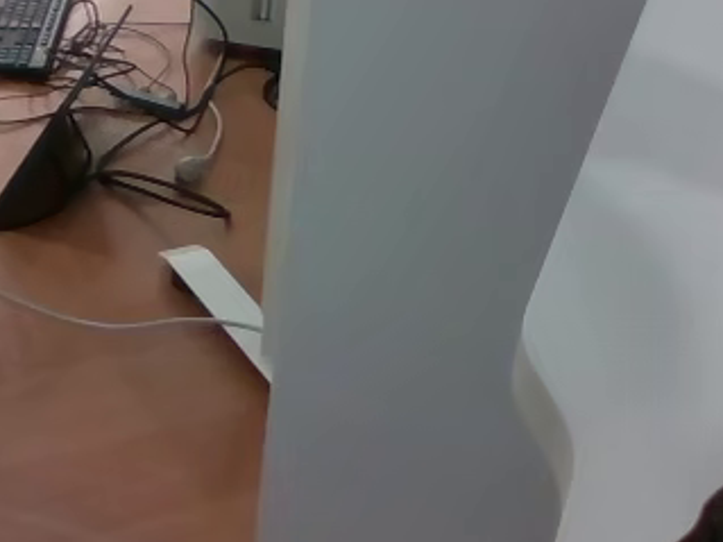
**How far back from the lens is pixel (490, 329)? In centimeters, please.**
83.1

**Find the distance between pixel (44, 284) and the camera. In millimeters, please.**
1772

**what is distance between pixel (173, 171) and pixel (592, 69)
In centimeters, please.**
141.5

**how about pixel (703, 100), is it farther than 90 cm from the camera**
No

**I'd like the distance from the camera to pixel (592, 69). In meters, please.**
0.714

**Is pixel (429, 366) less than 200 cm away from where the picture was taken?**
Yes

